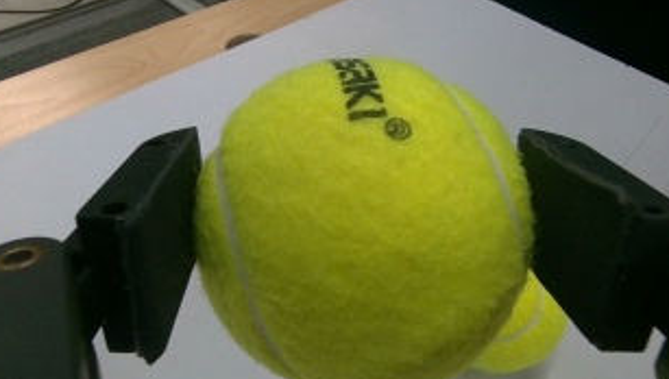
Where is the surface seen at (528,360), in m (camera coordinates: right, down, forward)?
(0.085, 0.075, 0.207)

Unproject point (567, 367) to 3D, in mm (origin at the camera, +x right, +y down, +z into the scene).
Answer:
(122, 93, 247)

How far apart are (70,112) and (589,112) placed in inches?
16.79

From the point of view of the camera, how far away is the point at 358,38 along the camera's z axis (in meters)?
0.448

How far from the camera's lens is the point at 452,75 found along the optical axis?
1.387 feet

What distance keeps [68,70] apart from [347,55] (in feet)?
0.788

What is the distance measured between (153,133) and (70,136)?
0.179ft

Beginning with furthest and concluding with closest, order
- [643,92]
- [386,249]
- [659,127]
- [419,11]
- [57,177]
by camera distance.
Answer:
[419,11] > [643,92] > [659,127] > [57,177] > [386,249]

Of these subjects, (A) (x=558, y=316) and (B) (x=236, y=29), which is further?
(B) (x=236, y=29)

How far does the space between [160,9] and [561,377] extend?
6.096 feet

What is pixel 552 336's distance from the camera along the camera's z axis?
204mm

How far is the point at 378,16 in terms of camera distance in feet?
1.574

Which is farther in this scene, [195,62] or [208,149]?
[195,62]

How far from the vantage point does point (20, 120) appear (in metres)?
0.352

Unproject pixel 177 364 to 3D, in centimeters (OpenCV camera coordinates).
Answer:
(-7.6, 8.5, 22.4)

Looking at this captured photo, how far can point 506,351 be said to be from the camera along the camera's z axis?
0.668 feet

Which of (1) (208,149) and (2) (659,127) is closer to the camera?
(1) (208,149)

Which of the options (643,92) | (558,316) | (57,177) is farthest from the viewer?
(643,92)

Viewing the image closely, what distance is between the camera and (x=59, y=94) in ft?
1.237

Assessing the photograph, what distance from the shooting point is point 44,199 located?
0.925 feet

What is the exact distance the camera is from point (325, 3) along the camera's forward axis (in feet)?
1.736

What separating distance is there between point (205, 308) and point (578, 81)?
38.6 centimetres

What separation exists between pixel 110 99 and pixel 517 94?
342 mm
